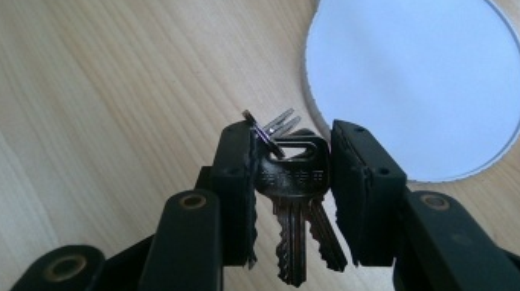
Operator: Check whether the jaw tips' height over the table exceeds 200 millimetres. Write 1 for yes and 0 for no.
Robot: 0
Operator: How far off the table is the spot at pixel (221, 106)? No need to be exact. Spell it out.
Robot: Zero millimetres
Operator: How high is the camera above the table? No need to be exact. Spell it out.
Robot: Two hundred thirty millimetres
